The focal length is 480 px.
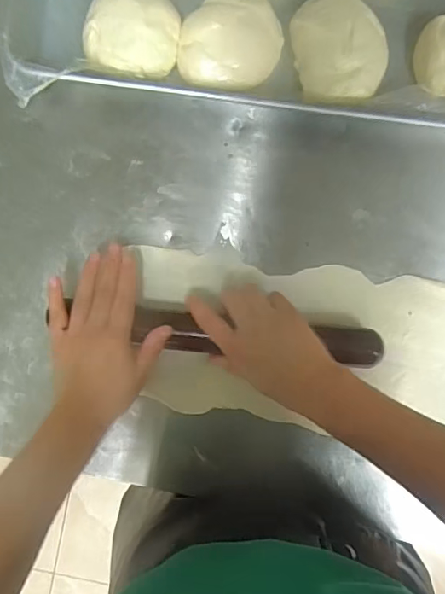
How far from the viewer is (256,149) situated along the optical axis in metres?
0.48

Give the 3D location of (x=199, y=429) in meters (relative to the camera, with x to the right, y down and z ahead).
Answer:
(-0.024, 0.142, 0.508)

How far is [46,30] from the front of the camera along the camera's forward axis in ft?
1.53

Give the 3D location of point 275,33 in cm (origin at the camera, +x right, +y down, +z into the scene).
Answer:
(5.1, -25.0, 46.0)

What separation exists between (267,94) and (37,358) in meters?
0.36

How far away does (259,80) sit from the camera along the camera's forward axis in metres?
0.47

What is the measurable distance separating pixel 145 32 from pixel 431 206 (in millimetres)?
324

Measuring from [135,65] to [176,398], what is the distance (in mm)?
328

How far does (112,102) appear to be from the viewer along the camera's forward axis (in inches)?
19.04

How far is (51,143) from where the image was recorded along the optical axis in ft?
1.61

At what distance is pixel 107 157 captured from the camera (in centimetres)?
49.0

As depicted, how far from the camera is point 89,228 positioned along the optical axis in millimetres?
489

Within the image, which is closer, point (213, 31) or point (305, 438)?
point (213, 31)

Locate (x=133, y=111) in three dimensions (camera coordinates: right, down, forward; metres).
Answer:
(-0.090, -0.186, 0.484)

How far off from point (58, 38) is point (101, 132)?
3.74 inches

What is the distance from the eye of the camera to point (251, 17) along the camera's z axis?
0.45 m

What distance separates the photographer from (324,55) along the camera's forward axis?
0.45m

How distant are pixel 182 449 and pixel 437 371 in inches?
10.89

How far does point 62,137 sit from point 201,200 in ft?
0.51
